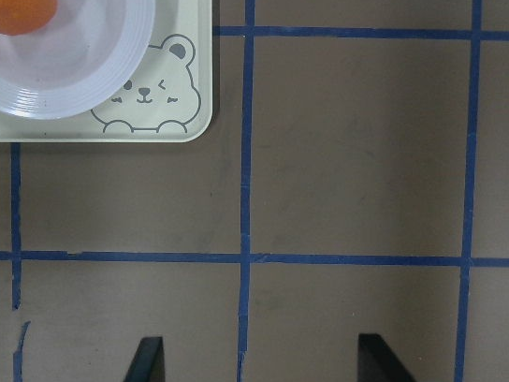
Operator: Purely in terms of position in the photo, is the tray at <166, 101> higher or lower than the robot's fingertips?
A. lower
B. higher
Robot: B
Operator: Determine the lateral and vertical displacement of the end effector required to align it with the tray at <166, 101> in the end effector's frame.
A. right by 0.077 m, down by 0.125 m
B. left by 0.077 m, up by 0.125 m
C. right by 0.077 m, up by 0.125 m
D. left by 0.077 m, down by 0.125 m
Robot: B
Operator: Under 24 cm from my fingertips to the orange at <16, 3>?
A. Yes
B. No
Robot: B
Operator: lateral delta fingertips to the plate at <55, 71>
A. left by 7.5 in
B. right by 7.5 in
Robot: A
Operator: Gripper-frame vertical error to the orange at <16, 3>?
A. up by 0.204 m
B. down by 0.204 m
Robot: A
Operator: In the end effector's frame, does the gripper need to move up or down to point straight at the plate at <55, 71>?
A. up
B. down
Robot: A
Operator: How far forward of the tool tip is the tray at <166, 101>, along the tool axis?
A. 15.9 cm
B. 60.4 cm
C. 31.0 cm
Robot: C
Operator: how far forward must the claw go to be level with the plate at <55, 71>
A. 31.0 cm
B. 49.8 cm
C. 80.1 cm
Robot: A
